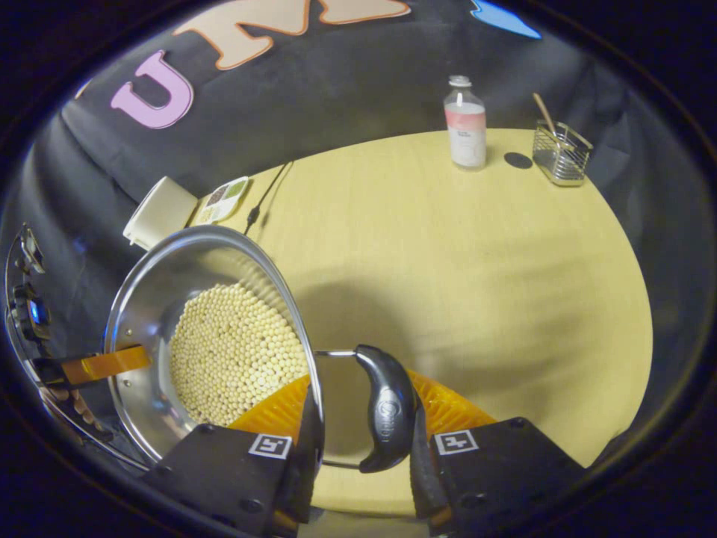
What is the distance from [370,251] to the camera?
1.083ft

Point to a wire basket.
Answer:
(561, 153)

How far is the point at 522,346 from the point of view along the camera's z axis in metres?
0.206

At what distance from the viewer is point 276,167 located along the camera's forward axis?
0.537m

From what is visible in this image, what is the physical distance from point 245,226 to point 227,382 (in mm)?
367

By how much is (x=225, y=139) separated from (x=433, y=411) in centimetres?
63.9

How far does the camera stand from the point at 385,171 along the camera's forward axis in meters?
0.406

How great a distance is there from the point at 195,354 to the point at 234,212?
406 mm

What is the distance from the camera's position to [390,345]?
0.258 metres

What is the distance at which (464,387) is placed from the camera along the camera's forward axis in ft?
0.683

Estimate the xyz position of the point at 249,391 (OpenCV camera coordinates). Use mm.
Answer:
(-92, 116, 162)

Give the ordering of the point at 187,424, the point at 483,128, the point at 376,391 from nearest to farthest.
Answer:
the point at 376,391
the point at 187,424
the point at 483,128

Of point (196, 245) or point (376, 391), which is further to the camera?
point (196, 245)

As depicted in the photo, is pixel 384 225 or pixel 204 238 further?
pixel 384 225

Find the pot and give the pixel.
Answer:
[149, 299]

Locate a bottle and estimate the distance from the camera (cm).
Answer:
[465,124], 26.1 cm

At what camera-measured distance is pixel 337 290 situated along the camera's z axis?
0.317 metres

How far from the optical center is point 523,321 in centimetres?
21.9

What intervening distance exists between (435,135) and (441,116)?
0.053m

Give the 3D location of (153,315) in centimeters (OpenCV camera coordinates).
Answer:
(-22.9, 5.7, 19.0)
